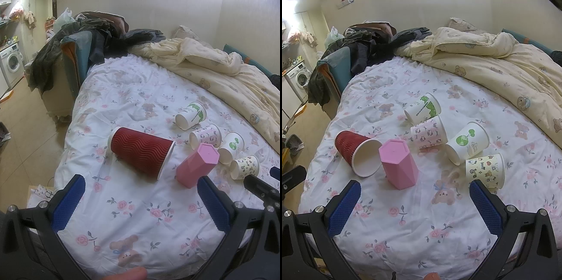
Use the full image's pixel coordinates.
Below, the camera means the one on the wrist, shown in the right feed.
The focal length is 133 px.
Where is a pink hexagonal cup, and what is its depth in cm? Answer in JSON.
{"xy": [398, 164], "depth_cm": 19.8}
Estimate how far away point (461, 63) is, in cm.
45.0
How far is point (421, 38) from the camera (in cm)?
77.7
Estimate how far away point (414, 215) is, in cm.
21.9
